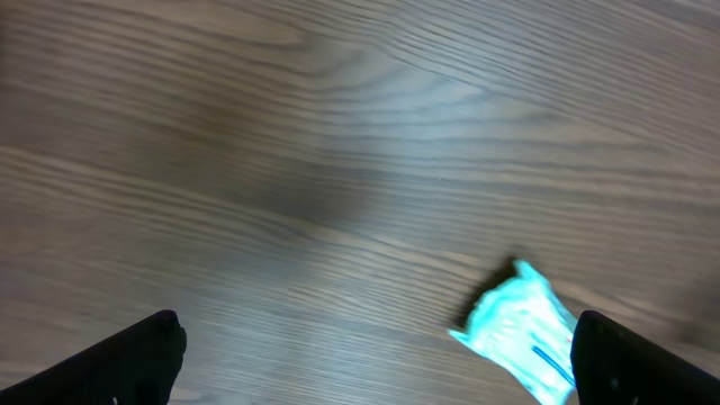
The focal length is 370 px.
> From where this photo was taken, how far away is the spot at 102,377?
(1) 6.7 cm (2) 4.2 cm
(1) 6.7 cm
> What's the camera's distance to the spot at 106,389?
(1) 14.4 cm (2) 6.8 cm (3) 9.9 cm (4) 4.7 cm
(2) 6.8 cm
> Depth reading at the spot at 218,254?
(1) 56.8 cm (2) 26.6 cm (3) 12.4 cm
(2) 26.6 cm
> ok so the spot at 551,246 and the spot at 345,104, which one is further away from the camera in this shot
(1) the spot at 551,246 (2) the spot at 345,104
(1) the spot at 551,246
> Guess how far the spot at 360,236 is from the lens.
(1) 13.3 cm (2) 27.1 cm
(2) 27.1 cm
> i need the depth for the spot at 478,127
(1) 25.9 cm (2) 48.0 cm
(1) 25.9 cm
